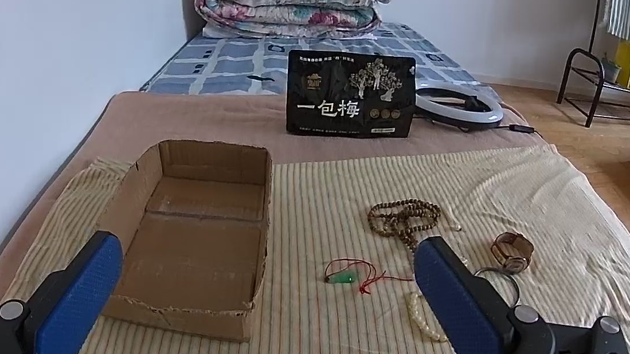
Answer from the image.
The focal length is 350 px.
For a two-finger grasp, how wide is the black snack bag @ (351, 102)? Just about 0.151 m.
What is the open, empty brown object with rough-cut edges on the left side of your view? It is an open cardboard box.
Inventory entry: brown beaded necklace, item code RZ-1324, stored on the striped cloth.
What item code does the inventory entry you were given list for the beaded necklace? RZ-1324
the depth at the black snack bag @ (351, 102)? It's roughly 0.613 m from the lens.
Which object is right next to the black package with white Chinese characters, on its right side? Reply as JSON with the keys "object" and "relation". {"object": "white curved ring-like object", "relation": "next to"}
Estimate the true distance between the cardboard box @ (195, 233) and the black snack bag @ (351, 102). Estimated: 0.359 m.
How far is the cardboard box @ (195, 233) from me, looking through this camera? Looks like 0.411 m.
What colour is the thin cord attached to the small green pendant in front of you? Red
